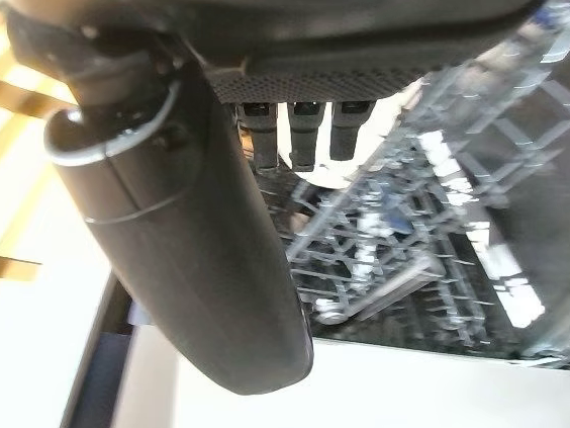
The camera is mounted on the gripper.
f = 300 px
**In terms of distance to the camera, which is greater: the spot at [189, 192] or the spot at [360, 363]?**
spot at [360, 363]

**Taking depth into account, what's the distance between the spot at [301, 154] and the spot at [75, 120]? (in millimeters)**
139

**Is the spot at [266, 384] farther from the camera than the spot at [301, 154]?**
No.

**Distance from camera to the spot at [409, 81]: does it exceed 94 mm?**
No.

